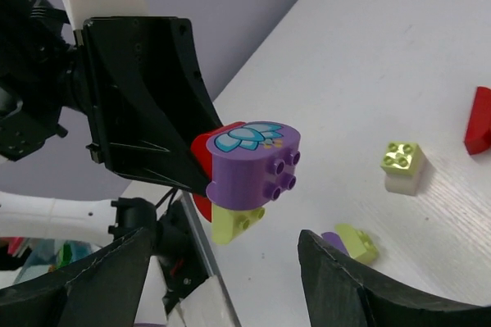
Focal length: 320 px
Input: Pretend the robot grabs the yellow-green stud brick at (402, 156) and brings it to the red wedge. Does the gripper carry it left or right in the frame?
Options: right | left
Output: right
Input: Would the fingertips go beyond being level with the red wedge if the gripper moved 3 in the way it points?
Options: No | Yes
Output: No
